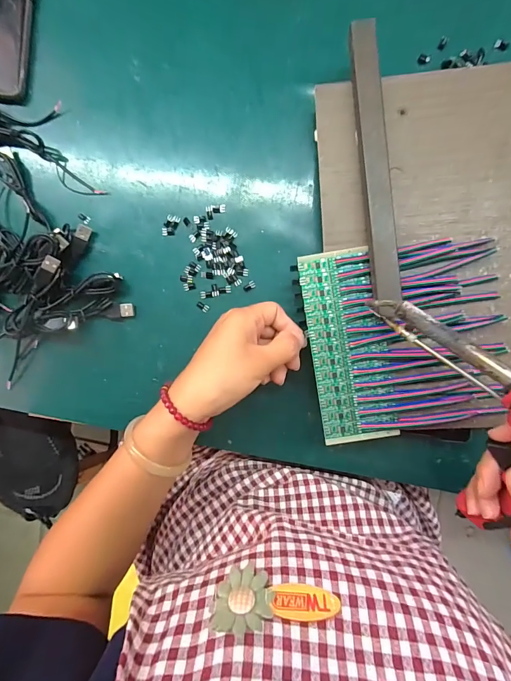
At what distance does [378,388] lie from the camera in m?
0.315

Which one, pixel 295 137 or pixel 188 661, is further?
pixel 295 137

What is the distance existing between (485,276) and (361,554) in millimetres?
240

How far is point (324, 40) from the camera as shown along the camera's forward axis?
330 millimetres

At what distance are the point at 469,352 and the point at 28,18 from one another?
487mm

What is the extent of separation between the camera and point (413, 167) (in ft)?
1.002

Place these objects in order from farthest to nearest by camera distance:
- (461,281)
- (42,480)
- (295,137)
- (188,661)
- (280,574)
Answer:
(42,480) → (295,137) → (461,281) → (280,574) → (188,661)

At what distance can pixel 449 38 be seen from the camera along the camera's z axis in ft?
1.052

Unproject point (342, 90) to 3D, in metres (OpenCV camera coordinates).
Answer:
(0.073, -0.210, 0.304)

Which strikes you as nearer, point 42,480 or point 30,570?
point 30,570

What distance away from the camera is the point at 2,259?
1.149 ft

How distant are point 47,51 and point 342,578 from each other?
0.522 m

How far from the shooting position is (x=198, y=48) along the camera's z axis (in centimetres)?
34.6

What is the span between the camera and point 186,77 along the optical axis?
0.345 meters

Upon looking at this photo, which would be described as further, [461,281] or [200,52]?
[200,52]

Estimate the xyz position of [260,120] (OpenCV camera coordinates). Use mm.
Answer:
(5, -208, 342)

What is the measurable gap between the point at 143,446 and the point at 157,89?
0.331 meters

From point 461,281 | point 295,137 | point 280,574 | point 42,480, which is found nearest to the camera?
point 280,574

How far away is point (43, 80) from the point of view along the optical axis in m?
0.355

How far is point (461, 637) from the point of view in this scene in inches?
8.07

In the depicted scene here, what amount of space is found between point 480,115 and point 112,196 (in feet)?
1.099

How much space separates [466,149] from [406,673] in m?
0.366

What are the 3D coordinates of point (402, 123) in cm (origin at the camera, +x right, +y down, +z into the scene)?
(12.3, -18.2, 30.2)
